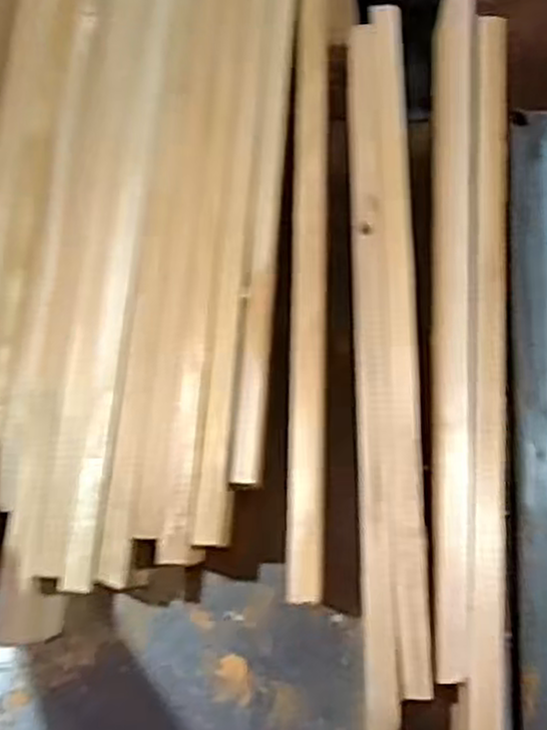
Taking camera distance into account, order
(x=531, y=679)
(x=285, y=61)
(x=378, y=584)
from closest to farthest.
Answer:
(x=378, y=584)
(x=531, y=679)
(x=285, y=61)

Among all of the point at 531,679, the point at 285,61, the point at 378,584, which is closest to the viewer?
the point at 378,584

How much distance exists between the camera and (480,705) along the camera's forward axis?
43.1 centimetres

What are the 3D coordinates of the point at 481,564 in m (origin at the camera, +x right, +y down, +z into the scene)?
(0.125, 0.119, 0.450)

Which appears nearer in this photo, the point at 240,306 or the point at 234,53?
the point at 240,306

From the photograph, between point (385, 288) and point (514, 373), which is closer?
point (385, 288)

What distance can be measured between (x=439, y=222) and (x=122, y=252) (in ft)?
0.750

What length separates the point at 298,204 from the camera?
522 millimetres

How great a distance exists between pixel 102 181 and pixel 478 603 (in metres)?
0.380

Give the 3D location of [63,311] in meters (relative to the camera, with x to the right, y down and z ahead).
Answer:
(-0.144, -0.037, 0.517)

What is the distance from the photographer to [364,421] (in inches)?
19.02

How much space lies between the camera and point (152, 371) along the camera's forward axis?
50.4 cm

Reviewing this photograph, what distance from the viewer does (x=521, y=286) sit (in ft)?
1.850

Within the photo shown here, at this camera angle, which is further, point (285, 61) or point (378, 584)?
point (285, 61)

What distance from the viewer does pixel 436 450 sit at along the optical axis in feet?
1.561

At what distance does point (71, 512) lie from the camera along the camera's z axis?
1.584 feet

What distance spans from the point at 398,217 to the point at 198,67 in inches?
7.77

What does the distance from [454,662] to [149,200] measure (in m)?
0.361

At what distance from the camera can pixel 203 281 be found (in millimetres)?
513

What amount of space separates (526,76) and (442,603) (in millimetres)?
1258

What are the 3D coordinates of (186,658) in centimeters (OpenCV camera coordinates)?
(-5.7, 19.5, 51.7)

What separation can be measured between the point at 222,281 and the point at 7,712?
32.0 centimetres

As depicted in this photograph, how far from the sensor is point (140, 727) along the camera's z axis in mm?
509
